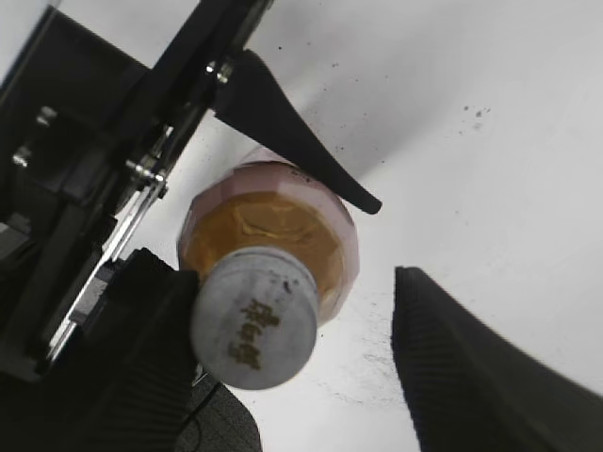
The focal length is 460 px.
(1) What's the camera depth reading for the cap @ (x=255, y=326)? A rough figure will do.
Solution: 4 inches
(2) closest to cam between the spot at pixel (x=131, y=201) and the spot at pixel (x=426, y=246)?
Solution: The spot at pixel (x=131, y=201)
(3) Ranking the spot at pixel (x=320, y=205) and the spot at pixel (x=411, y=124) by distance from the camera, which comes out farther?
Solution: The spot at pixel (x=411, y=124)
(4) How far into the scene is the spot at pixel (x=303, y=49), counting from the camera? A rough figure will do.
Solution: 12 inches
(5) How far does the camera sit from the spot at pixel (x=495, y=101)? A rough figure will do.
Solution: 12 inches
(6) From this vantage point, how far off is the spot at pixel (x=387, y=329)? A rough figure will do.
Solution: 13 inches
